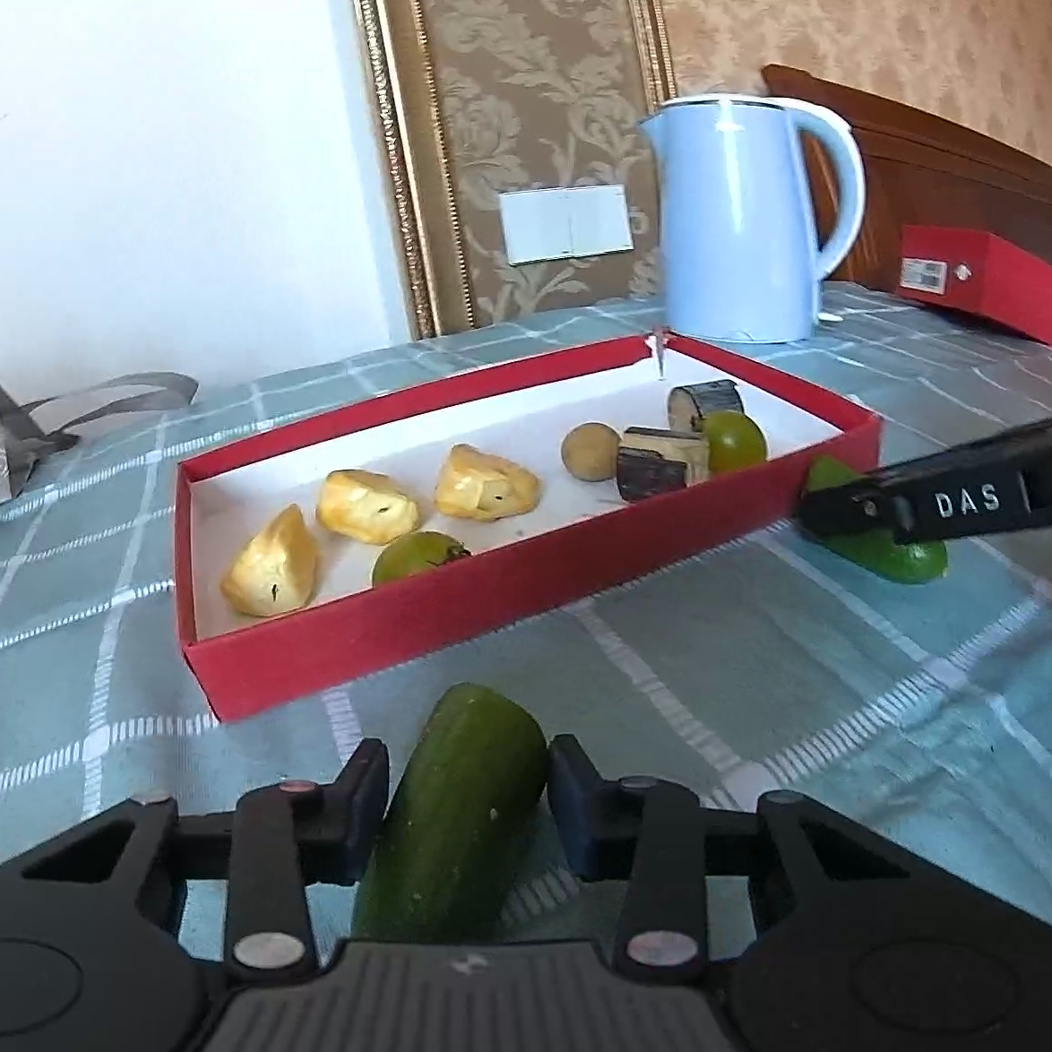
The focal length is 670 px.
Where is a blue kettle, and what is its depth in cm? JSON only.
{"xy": [745, 265], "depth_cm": 50.6}
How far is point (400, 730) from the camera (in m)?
0.203
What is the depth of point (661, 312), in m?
0.647
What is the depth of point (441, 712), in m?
0.151
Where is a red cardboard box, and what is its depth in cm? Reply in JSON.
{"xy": [587, 540], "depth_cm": 22.8}
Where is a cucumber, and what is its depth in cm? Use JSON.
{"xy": [457, 827], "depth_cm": 12.6}
